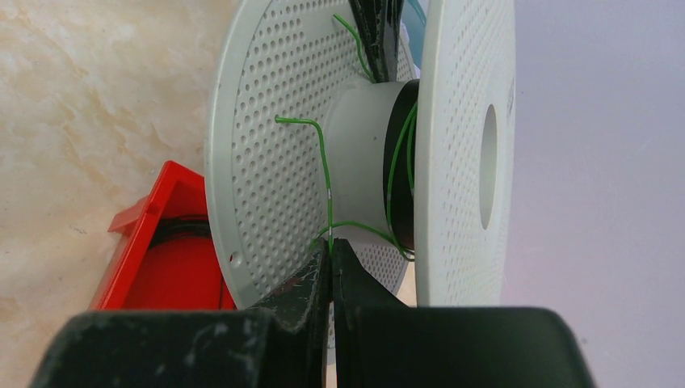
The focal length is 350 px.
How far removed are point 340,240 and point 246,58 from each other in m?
0.073

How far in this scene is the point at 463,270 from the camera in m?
0.115

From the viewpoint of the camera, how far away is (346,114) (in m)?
0.153

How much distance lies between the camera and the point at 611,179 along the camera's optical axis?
46.4cm

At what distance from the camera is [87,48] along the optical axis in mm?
269

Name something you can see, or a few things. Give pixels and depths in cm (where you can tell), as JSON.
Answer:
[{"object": "green wire", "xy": [328, 186]}, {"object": "spool", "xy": [275, 145], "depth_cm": 12.8}]

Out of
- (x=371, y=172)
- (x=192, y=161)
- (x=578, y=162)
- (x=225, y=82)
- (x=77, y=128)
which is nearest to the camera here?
(x=225, y=82)

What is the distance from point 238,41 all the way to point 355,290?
0.274ft

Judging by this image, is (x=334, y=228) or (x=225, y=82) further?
(x=334, y=228)

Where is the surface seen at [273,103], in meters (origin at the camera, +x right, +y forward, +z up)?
(-0.025, 0.125, 0.033)

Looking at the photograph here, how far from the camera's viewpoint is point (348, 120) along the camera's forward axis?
0.151m

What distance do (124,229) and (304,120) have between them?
17.5 centimetres

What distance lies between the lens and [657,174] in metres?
0.435

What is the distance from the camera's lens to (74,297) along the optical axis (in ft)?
0.773

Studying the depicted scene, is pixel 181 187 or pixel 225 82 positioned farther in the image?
pixel 181 187

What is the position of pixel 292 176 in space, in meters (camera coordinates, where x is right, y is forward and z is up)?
(-0.020, 0.135, 0.008)

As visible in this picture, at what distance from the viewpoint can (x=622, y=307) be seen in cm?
49.7

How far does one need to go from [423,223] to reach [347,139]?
73mm
